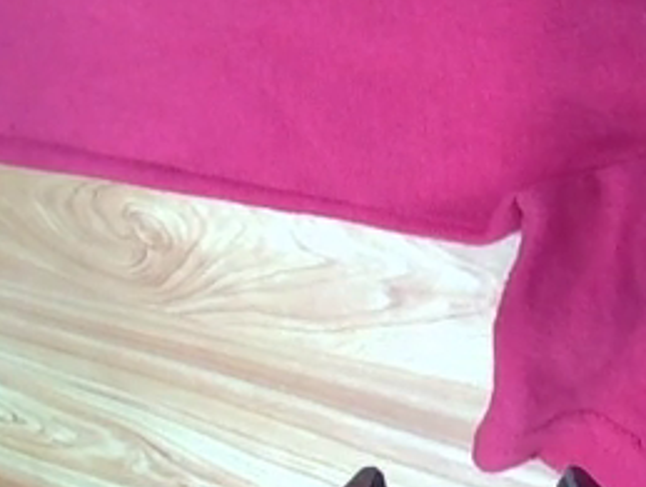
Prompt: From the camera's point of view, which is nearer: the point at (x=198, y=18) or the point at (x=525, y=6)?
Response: The point at (x=525, y=6)

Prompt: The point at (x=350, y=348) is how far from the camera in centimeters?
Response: 24.3 cm

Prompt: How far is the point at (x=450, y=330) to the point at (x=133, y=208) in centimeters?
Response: 10.1 cm

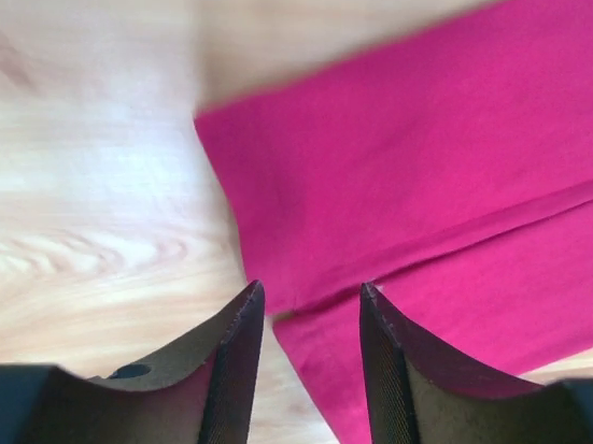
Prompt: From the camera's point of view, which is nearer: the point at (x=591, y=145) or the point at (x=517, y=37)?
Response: The point at (x=517, y=37)

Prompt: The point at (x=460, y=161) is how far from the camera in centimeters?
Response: 19.6 cm

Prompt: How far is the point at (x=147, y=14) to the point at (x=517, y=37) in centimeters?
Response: 14.8 cm

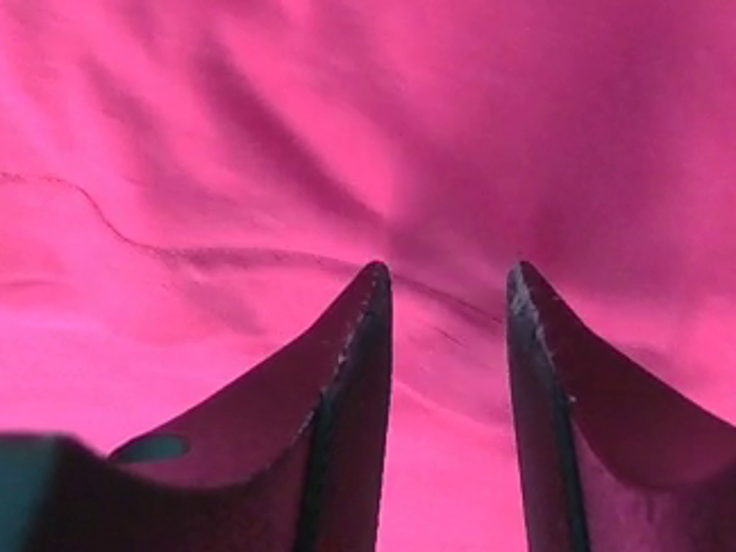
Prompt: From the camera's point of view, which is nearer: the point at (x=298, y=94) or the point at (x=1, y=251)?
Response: The point at (x=298, y=94)

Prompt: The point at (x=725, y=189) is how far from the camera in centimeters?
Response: 13.4 cm

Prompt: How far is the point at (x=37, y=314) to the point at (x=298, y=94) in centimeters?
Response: 7.8 cm

